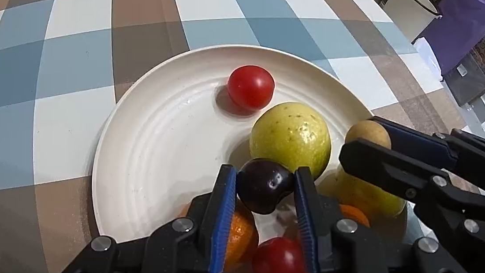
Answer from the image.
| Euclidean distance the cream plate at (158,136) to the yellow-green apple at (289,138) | 10 centimeters. |
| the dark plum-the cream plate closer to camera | The dark plum. |
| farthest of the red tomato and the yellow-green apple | The red tomato. |
